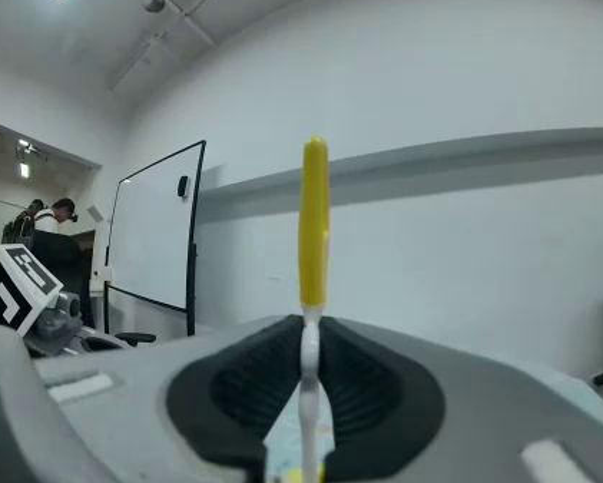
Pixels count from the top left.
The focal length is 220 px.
Where along the depth axis is the spot at [244, 202], counting from the camera? A rough figure will do. Approx. 1.3 metres
Of the spot at [245, 273] and the spot at [428, 314], which has the smaller depth? The spot at [428, 314]
The spot at [383, 166] is how far from the camera? A rough figure will do. Approx. 1.0 metres
Tell me which of the spot at [155, 99] and the spot at [265, 275] is more distant from the lens. The spot at [155, 99]
How much distance separates the camera from the spot at [284, 278]? A rough figure will do. Approx. 1.1 metres
In three-dimensional space, how far apart are the spot at [383, 166] and the spot at [265, 275]? A rough figure will do. Approx. 0.8 metres
Estimate the real-world distance between the spot at [244, 202] and the spot at [155, 99]. A rough figure will do. Approx. 2.1 metres
